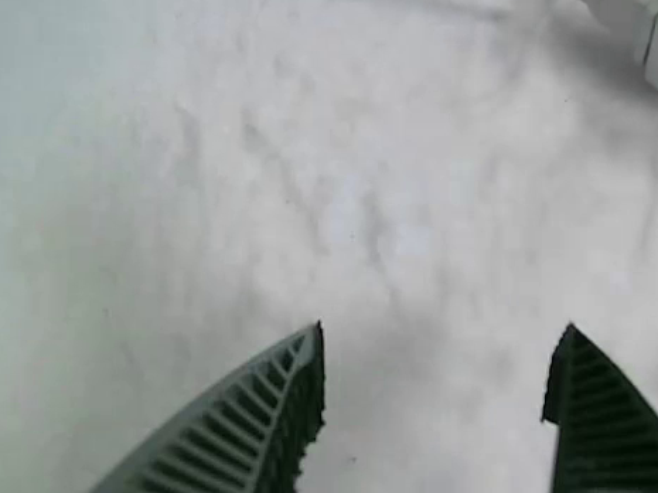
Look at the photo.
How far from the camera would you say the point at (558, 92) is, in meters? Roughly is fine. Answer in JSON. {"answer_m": 0.16}
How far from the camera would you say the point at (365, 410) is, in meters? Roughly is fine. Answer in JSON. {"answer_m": 0.16}
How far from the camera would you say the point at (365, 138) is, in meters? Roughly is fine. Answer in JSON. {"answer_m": 0.17}
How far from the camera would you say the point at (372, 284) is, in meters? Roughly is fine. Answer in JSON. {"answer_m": 0.16}
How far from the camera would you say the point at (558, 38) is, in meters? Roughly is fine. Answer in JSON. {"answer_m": 0.16}
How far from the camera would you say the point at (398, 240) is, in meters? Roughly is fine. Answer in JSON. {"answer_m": 0.16}
